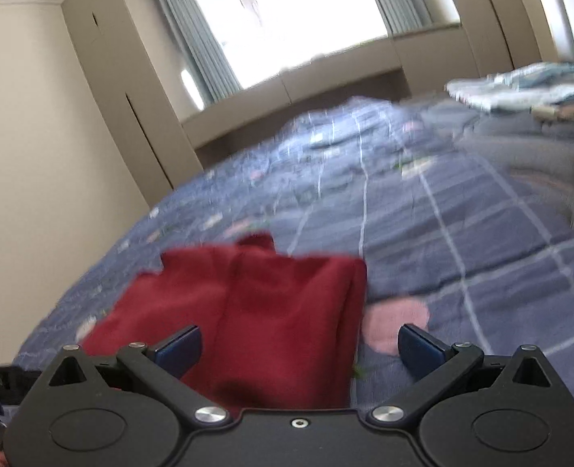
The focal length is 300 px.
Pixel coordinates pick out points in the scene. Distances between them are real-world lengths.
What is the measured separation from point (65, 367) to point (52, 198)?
5.726ft

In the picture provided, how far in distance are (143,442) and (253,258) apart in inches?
6.07

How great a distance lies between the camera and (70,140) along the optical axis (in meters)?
1.46

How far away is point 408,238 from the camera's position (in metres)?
0.22

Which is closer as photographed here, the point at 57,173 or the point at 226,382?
the point at 226,382

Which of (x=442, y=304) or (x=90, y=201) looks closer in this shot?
(x=442, y=304)

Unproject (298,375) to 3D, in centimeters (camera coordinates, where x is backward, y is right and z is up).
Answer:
(-11.0, 0.4, -5.6)

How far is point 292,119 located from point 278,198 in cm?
148.5

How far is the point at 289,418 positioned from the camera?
5.4 centimetres

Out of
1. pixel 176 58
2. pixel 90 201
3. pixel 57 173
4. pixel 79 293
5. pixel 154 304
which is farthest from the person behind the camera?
pixel 176 58

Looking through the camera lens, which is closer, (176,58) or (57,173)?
(57,173)

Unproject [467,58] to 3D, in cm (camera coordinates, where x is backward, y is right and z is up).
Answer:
(-129.0, 100.5, 102.6)

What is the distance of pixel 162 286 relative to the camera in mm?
217

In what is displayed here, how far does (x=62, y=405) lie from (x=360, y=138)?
0.61 meters

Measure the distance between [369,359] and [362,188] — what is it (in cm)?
24.3

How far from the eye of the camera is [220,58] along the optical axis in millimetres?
1894

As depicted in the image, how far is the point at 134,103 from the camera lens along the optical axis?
169.9cm

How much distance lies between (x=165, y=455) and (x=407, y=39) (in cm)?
183.7

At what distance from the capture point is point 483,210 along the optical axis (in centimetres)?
19.8

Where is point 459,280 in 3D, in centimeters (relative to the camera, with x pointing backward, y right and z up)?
(-16.0, 10.4, -2.7)

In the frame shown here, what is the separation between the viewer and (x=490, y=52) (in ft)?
4.03

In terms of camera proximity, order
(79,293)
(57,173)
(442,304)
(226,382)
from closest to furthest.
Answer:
(226,382) → (442,304) → (79,293) → (57,173)

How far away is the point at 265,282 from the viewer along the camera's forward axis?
0.579 feet
